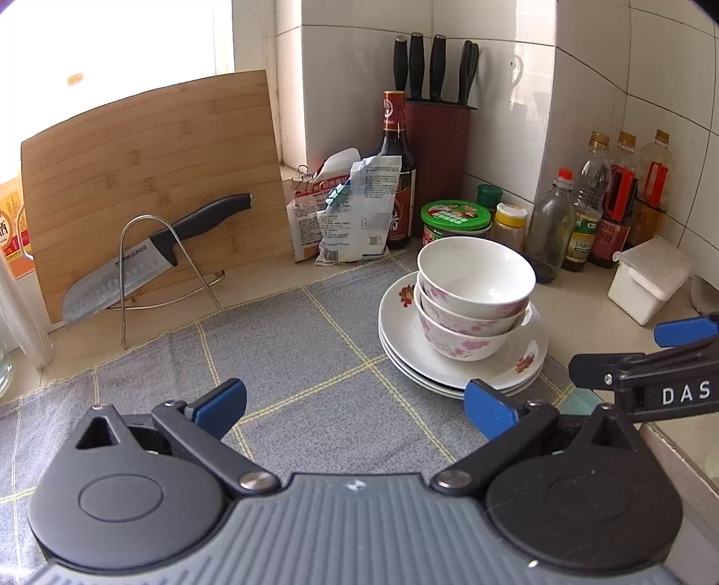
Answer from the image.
From where the picture was taken, the spot at pixel 322,39 is about 38 centimetres away.
The distance from the camera to the spot at pixel 385,331 is 31 centimetres.
In the comparison between the spot at pixel 324,74 and the spot at pixel 317,404, the closer to the camera is the spot at pixel 317,404.
The distance from the spot at pixel 136,230 to the spot at pixel 322,39 is 36 centimetres.
The spot at pixel 136,230 is at a depth of 31 centimetres.
The camera's distance to the spot at pixel 557,139 comes out to 38 centimetres.
